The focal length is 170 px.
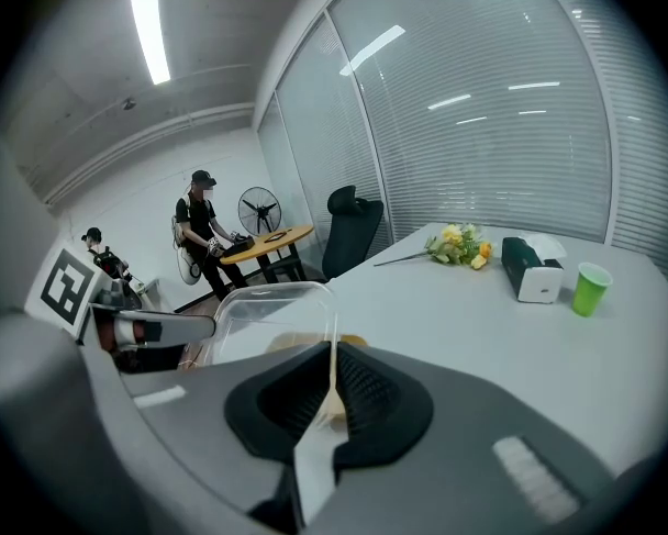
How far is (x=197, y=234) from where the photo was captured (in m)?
1.292

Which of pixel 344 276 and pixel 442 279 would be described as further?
pixel 344 276

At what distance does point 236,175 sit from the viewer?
2.209 meters

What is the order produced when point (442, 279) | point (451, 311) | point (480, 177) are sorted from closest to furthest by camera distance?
point (451, 311) → point (442, 279) → point (480, 177)

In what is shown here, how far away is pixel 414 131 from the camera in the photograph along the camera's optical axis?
0.604 meters

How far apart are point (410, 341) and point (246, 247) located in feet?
4.753

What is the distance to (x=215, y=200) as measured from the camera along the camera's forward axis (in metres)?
2.160

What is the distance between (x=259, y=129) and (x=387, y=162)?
2419mm

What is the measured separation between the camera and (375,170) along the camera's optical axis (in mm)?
896

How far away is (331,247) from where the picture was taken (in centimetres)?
114.4

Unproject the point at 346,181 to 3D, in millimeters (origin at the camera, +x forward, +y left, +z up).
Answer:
(1139, -93, 632)

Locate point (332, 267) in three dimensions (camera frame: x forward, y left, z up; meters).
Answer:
(1.112, 0.011, 0.000)

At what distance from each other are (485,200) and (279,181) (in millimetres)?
2365

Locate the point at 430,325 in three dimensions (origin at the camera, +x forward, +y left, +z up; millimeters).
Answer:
(253, -164, -100)

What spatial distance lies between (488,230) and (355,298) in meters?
0.605

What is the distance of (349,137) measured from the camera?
915mm

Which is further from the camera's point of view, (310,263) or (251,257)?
(310,263)

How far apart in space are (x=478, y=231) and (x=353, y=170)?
92.0 centimetres

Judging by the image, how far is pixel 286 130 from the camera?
143.6 cm

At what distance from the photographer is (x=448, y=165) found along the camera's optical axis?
1.873 ft

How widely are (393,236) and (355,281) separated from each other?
70.1cm

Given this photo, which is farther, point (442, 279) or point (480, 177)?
point (480, 177)

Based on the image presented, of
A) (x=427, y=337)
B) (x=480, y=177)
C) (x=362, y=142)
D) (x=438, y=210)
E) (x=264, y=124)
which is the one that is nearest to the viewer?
(x=427, y=337)
